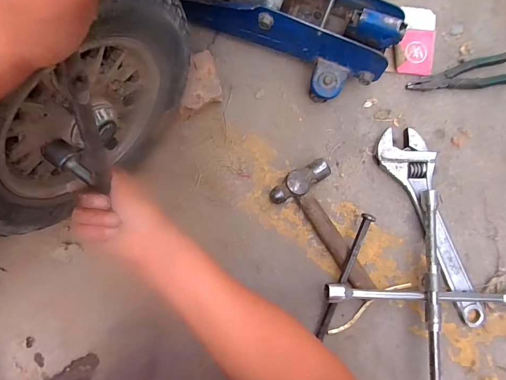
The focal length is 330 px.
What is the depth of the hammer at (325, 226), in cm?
55.7
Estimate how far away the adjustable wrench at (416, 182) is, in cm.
56.3
